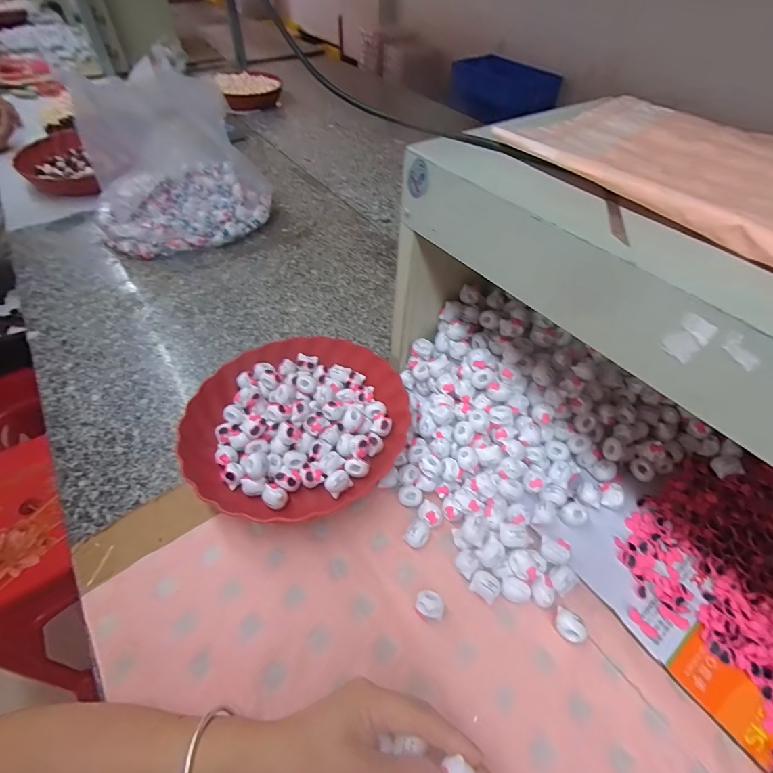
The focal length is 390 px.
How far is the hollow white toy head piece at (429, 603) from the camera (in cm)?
34.8
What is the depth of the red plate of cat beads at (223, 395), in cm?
46.1
